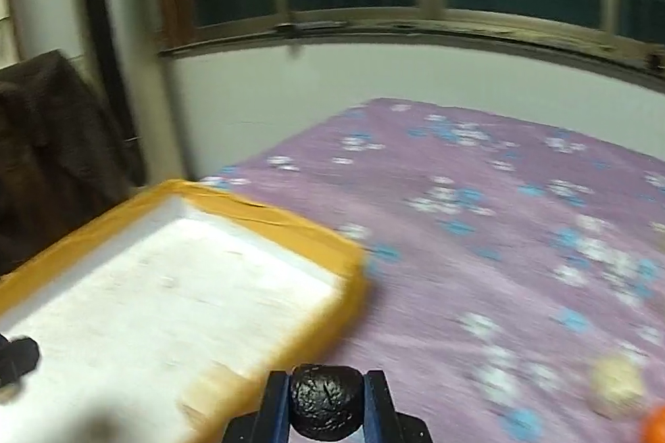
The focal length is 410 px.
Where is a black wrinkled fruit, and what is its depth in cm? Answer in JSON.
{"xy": [325, 393], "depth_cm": 10.4}
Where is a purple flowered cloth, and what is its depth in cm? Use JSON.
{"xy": [516, 259], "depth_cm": 29.8}
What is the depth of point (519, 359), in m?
0.22
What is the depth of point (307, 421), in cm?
10.3
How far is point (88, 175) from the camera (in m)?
0.87
